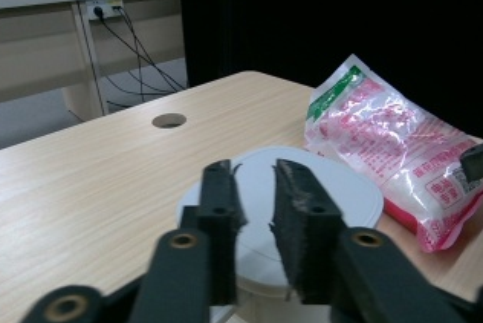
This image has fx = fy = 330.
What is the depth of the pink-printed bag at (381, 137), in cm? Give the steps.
True size ≈ 19.4 cm
Opposite edges: (321, 84), (470, 214)
Size in the image = sqrt((470 - 321)^2 + (214 - 84)^2) = 198 px
Distance = focal length * true size / size in the image = 330 * 19.4 / 198 = 32.3 cm
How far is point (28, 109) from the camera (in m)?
2.13
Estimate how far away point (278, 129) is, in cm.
44.8
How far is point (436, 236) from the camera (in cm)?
25.1
